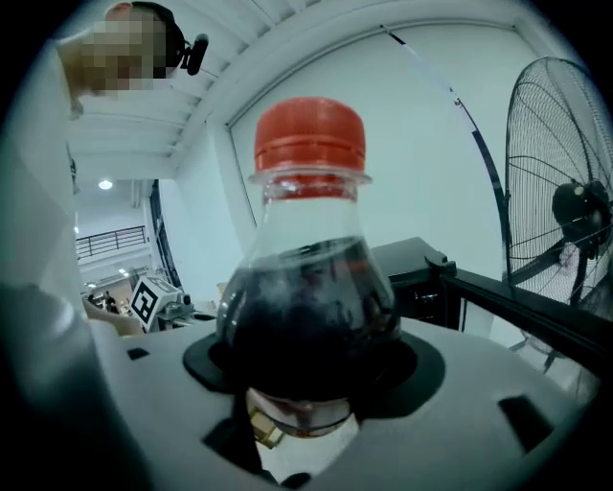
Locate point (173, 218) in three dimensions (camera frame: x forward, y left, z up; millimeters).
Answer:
(1842, 2163, 419)

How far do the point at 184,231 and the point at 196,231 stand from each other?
0.459 metres

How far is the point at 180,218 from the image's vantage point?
5.580ft

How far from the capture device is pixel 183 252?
6.048ft

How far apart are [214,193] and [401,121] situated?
1.590m

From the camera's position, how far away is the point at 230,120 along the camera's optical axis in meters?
1.195

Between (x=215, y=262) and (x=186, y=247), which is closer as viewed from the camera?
(x=215, y=262)

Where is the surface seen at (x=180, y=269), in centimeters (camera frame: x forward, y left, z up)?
(207.8, 225.6, -46.3)

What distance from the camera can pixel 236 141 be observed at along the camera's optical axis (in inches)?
49.00

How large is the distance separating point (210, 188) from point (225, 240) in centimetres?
54.8

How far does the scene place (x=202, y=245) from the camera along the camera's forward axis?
1474 mm

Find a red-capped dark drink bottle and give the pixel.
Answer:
(306, 317)

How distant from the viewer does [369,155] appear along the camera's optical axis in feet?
2.533

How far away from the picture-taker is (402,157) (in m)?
0.688

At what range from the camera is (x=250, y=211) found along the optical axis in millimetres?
1305

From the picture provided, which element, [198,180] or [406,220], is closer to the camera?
[406,220]

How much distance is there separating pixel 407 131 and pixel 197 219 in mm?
2063

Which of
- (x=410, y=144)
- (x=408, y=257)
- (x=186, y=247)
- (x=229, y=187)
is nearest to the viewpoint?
(x=408, y=257)
